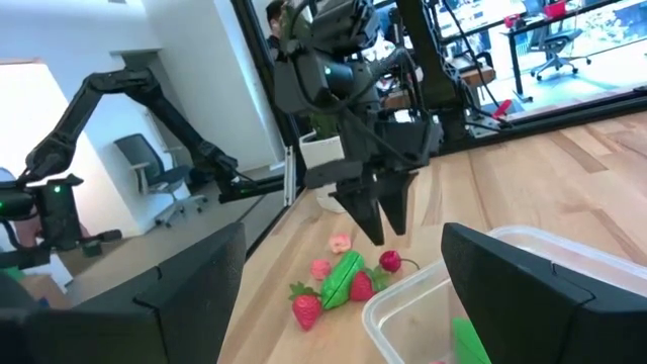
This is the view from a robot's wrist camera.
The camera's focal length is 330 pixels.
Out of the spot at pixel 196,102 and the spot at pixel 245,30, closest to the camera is the spot at pixel 245,30.
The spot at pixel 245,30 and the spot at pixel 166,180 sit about 3.35 meters from each other.
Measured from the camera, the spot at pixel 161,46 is 4.09 meters away.
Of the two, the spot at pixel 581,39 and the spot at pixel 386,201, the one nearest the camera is the spot at pixel 386,201.
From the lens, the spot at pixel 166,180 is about 3.66 meters away.
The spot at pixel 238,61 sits 3.92 meters from the camera.
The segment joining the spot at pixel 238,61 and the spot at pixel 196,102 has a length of 0.81 meters.
